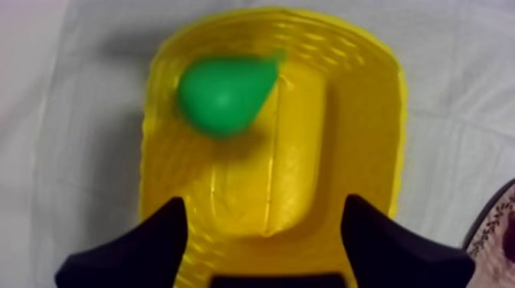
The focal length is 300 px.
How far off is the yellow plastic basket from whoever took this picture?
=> The depth is 12.4 inches.
